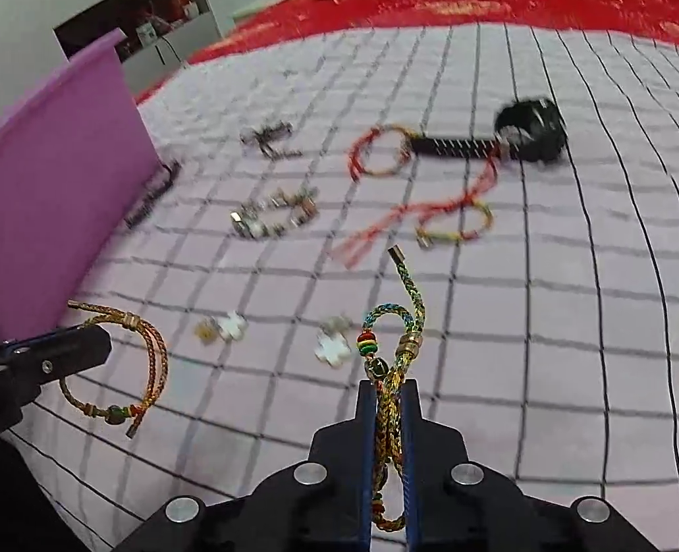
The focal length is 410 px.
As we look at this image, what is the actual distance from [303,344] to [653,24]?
1.007 meters

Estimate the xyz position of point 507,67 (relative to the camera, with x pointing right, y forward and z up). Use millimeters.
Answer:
(213, 452, 281)

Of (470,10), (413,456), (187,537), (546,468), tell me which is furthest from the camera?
(470,10)

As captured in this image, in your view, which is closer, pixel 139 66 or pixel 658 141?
pixel 658 141

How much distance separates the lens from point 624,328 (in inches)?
7.66

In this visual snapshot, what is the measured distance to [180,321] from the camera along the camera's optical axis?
0.289m

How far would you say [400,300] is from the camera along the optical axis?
0.812 ft

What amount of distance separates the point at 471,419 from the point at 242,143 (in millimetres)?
383

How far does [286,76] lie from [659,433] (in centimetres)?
62.3

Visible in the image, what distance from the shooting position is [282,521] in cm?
6.1

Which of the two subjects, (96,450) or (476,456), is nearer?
(476,456)

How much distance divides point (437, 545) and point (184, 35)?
2528mm

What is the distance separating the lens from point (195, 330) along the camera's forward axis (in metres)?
0.280

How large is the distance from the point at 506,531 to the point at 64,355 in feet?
0.567

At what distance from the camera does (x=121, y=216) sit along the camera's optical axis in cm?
41.4

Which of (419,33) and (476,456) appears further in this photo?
(419,33)

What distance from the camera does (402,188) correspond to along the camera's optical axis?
1.068 ft

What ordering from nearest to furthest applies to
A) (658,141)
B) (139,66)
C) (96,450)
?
(96,450) < (658,141) < (139,66)

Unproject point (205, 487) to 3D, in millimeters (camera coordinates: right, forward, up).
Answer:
(-81, 204, -120)

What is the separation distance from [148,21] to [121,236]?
219.5 cm

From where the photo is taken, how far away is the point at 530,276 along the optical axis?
23.3 cm

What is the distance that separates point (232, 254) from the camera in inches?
12.64

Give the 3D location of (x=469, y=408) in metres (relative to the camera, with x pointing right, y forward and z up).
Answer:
(0.066, 0.193, -0.068)
